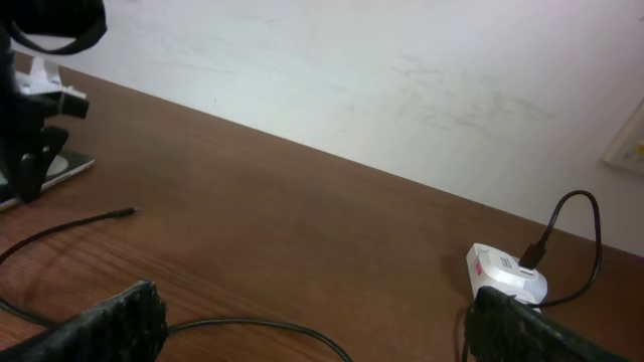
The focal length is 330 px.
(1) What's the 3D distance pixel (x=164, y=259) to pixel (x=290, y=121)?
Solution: 38.3 cm
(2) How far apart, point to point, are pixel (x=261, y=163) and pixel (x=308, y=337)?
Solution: 31.9 cm
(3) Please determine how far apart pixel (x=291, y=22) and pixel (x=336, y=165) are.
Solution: 26.1 cm
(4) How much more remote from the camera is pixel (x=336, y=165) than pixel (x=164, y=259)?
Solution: 28.5 cm
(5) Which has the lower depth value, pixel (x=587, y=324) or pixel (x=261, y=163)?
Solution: pixel (x=587, y=324)
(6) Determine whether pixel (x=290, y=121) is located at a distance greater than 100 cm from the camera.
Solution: no
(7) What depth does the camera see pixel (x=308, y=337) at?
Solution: 28.1 cm
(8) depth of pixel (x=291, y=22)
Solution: 56.2 cm
